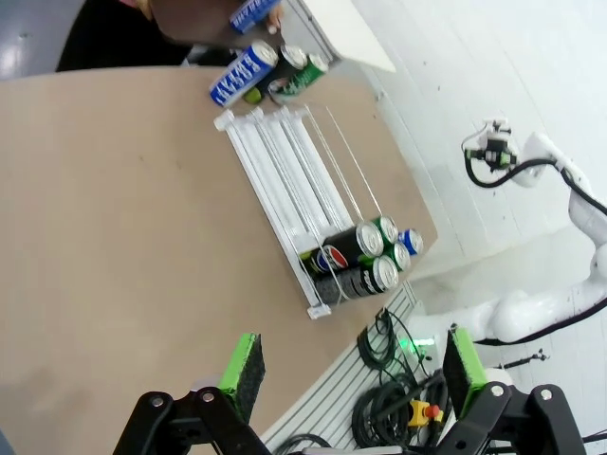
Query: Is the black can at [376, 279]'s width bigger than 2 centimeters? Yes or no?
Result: yes
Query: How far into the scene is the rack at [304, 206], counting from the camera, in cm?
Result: About 63.4 centimeters from the camera.
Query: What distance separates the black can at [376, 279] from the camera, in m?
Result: 0.490 meters.
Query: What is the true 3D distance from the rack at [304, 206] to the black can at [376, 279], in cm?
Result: ~21.2 centimeters
